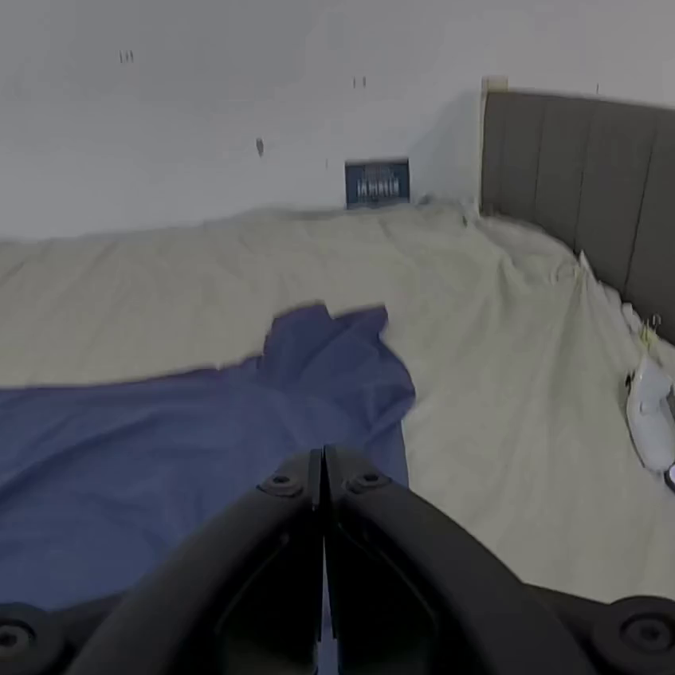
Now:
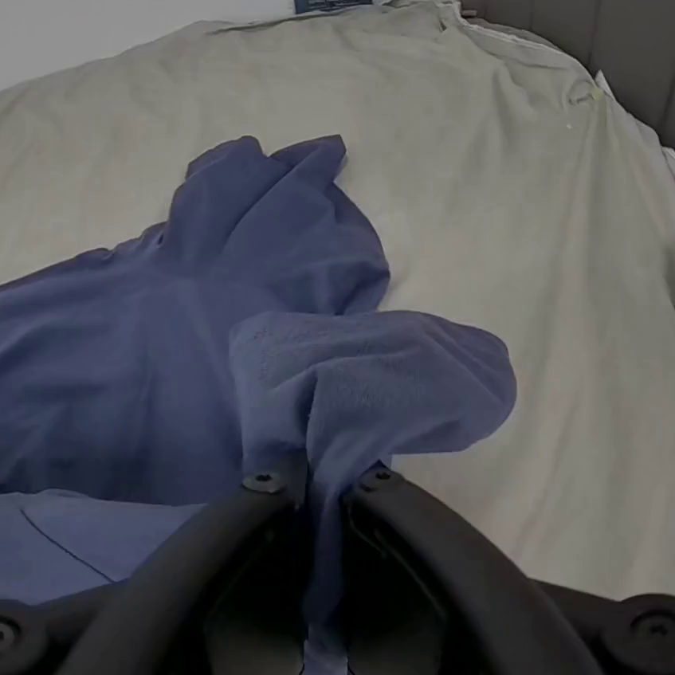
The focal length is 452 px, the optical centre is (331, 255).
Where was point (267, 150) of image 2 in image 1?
[332, 313]
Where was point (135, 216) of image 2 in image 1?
[233, 347]
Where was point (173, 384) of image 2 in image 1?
[266, 452]
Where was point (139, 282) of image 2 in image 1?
[240, 390]
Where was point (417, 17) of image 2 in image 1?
[445, 215]
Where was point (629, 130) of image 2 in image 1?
[597, 295]
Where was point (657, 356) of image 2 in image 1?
[604, 443]
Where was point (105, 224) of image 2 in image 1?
[208, 349]
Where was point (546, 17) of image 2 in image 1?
[543, 211]
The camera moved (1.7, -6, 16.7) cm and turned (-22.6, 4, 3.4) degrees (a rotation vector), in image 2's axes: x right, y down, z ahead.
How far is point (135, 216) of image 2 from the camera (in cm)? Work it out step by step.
Same point in image 1: (233, 347)
Lens distortion: too large to triangulate
Depth ~ 39.9 cm
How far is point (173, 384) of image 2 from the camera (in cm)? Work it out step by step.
Same point in image 1: (266, 452)
Lens distortion: too large to triangulate
Depth ~ 27.6 cm
